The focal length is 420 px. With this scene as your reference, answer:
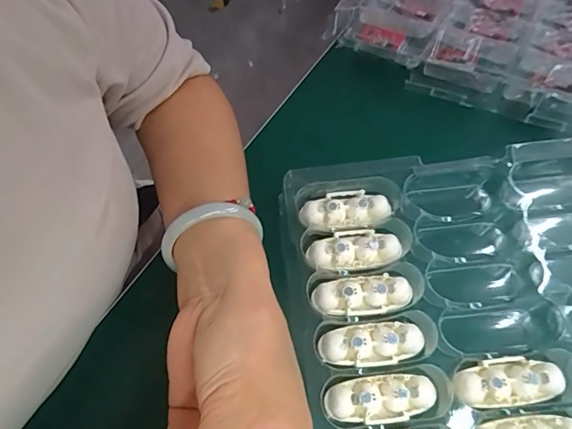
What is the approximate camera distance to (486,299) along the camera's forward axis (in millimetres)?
308

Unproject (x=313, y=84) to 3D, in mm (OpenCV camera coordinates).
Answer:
(30, -141, 457)

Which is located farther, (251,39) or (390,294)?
(251,39)

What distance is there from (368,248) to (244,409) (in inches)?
5.67

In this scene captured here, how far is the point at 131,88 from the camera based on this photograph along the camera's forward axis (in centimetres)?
28.5

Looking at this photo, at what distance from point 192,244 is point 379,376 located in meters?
0.14

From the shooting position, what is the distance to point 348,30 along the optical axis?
349 mm

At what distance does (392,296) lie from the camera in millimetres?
272

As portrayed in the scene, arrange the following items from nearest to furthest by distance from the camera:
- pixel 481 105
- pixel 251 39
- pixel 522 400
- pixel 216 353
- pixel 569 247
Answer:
pixel 216 353, pixel 522 400, pixel 569 247, pixel 481 105, pixel 251 39

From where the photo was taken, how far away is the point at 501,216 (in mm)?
306

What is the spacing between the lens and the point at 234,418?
168 mm

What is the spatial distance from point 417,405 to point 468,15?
305mm

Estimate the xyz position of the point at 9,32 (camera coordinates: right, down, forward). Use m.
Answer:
(-0.112, -0.074, 0.171)

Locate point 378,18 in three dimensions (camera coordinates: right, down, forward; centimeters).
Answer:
(7.8, -16.4, 35.3)

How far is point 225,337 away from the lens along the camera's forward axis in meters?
0.19

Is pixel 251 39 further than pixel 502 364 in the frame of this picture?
Yes

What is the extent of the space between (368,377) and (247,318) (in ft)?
0.34

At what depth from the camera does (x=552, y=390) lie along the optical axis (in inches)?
9.66

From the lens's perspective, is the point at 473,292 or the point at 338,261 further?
the point at 473,292

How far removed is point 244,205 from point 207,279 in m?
0.05

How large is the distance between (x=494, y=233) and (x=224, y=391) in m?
0.23

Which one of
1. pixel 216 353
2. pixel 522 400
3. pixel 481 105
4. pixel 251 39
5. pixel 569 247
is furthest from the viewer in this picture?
pixel 251 39

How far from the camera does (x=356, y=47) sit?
36.4 cm
